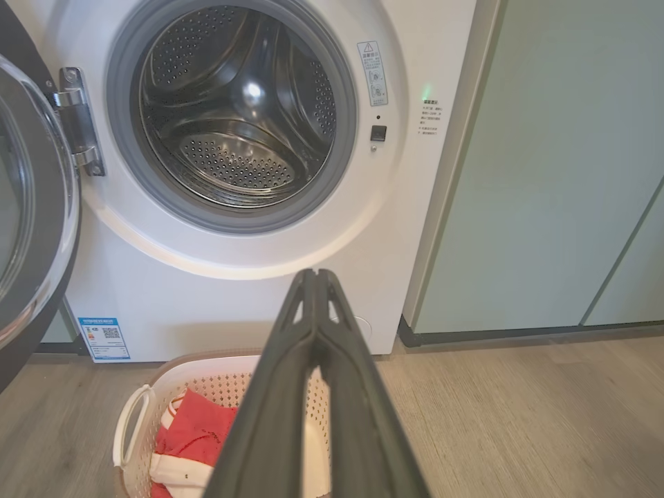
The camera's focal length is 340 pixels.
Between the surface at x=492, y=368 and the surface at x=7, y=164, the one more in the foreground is the surface at x=7, y=164.
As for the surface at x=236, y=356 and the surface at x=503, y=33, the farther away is the surface at x=236, y=356.
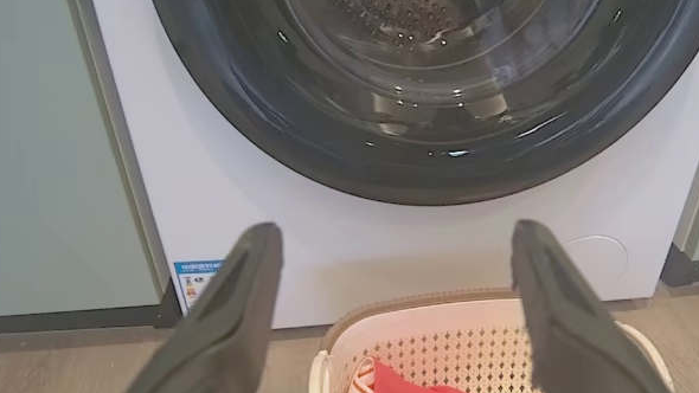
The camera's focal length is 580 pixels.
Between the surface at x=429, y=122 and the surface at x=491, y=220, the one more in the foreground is the surface at x=429, y=122.
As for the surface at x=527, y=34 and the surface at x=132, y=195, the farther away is the surface at x=132, y=195.
